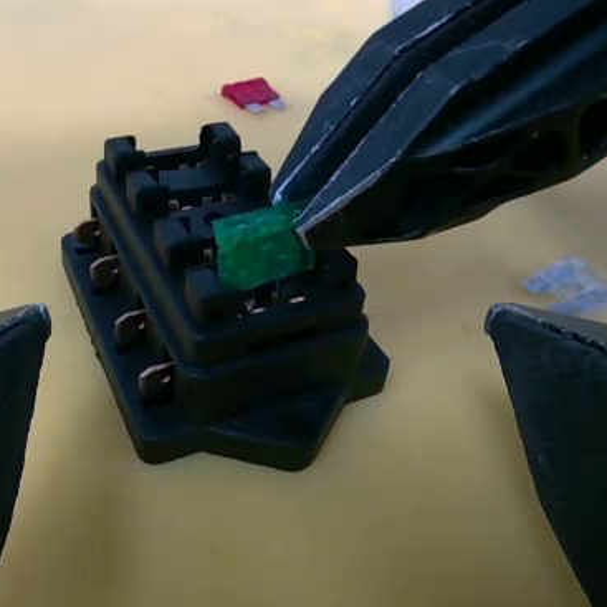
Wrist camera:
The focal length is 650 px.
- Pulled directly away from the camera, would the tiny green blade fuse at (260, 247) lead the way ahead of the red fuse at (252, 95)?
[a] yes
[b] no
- [b]
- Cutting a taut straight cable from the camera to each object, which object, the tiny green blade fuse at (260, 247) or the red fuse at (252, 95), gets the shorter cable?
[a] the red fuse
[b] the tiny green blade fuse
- [b]
